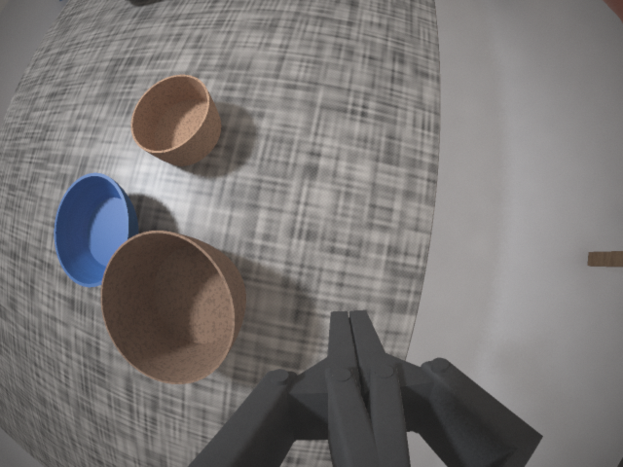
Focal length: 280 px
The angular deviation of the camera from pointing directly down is 4°.
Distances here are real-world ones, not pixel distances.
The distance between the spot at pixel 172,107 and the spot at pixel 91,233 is 13.3 cm.
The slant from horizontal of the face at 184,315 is 0°.
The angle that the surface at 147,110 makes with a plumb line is 2°.
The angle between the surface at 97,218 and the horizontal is 0°.
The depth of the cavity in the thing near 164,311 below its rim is 6.1 cm.
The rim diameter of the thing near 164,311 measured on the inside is 9.0 cm.
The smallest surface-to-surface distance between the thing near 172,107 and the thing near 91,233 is 3.2 cm.
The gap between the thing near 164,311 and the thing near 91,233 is 0.7 cm.
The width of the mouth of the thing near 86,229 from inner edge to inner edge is 8.3 cm.
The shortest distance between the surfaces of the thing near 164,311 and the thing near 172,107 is 5.8 cm.
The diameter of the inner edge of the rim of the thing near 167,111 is 6.3 cm.
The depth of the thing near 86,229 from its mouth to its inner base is 3.1 cm.
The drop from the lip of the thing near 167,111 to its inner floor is 3.5 cm.
